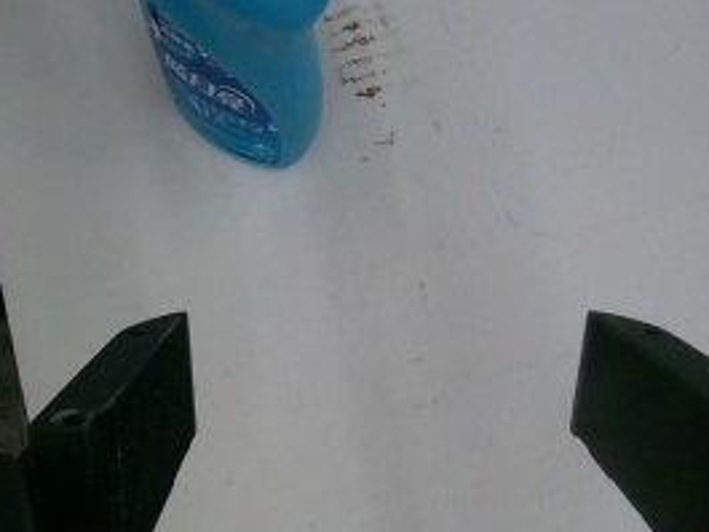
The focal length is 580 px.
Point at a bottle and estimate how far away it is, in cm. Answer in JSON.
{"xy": [234, 65], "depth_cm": 24.9}
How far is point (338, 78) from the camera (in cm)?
36.0
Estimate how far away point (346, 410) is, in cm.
33.6
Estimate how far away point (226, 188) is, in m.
0.347
